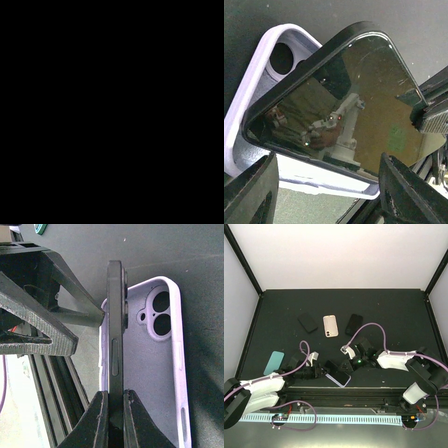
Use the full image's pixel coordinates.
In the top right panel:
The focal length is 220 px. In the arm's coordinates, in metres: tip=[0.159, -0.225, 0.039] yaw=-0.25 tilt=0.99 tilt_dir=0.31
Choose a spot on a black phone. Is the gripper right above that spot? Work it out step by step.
Black phone: pixel (343, 89)
Spot straight below the gripper: (312, 163)
Offset right in the image ≈ -0.005 m (measured in the arm's xy plane; from this camera angle, the point appears right of the landing spot)
Offset up in the image ≈ 0.034 m
Image right, in the arm's axes = (cos(yaw), sin(yaw)) = (cos(-0.25), sin(-0.25)) = (0.969, -0.247)
Image up, in the arm's axes = (-sin(yaw), cos(yaw)) = (0.247, 0.969)
Move = offset right * image right + offset up * image up = -0.005 * (0.969, -0.247) + 0.034 * (0.247, 0.969) = (0.004, 0.034) m
Goal = tip + move = (0.159, -0.225) + (0.004, 0.034) = (0.163, -0.191) m
Distance to move = sqrt(0.004^2 + 0.034^2) = 0.034 m
Lined up (within 0.02 m)? 0.034 >= 0.02, so no
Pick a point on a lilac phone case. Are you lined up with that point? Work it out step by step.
Lilac phone case: pixel (239, 118)
Spot straight below the gripper: (312, 163)
Offset right in the image ≈ -0.026 m
Offset up in the image ≈ 0.022 m
Image right, in the arm's axes = (cos(yaw), sin(yaw)) = (cos(-0.25), sin(-0.25)) = (0.969, -0.247)
Image up, in the arm's axes = (-sin(yaw), cos(yaw)) = (0.247, 0.969)
Move = offset right * image right + offset up * image up = -0.026 * (0.969, -0.247) + 0.022 * (0.247, 0.969) = (-0.020, 0.028) m
Goal = tip + move = (0.159, -0.225) + (-0.020, 0.028) = (0.139, -0.197) m
Distance to move = sqrt((-0.020)^2 + 0.028^2) = 0.034 m
Lined up (within 0.02 m)? 0.034 >= 0.02, so no
